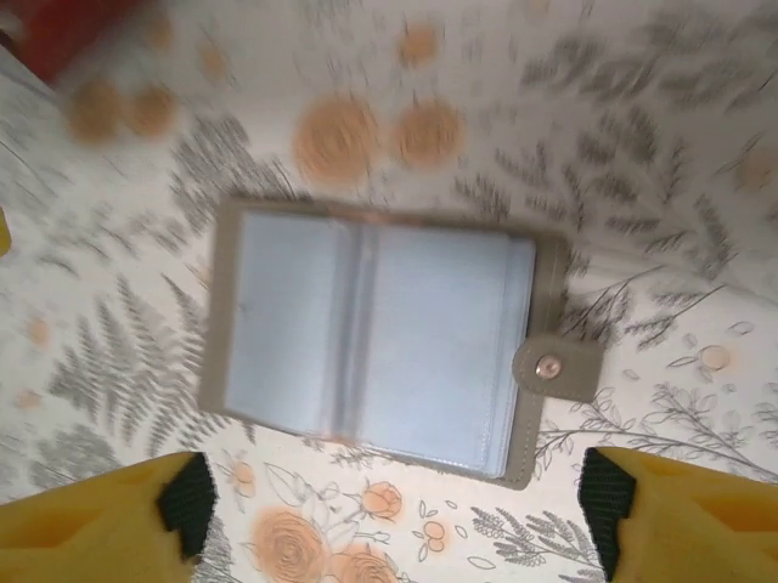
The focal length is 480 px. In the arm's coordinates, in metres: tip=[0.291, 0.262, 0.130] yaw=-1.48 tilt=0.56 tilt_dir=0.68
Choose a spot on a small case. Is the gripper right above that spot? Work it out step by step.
Small case: at (393, 334)
Where the gripper would land: (481, 381)
Gap right in the picture ≈ -0.037 m
Gap up in the picture ≈ 0.019 m
Picture right, in the arm's axes = (cos(yaw), sin(yaw)) = (cos(-1.48), sin(-1.48)) = (0.091, -0.996)
Picture up, in the arm's axes = (-sin(yaw), cos(yaw)) = (0.996, 0.091)
Move = gap right * picture right + gap up * picture up = -0.037 * (0.091, -0.996) + 0.019 * (0.996, 0.091) = (0.016, 0.039) m
Target = tip + move = (0.291, 0.262) + (0.016, 0.039) = (0.307, 0.301) m
Distance to move = sqrt(0.016^2 + 0.039^2) = 0.042 m
Lined up (within 0.02 m)? 0.042 >= 0.02, so no
